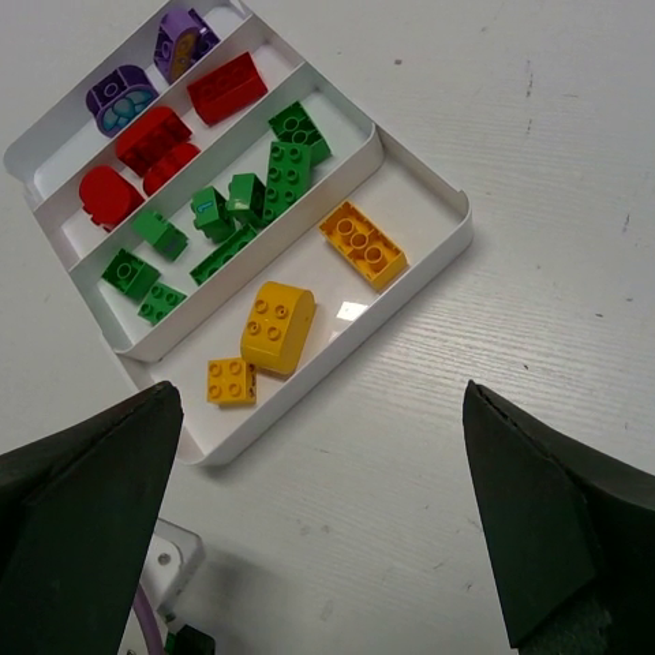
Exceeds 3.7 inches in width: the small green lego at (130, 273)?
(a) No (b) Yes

a

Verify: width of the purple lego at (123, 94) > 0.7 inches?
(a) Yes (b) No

a

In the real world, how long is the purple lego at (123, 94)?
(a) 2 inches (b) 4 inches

a

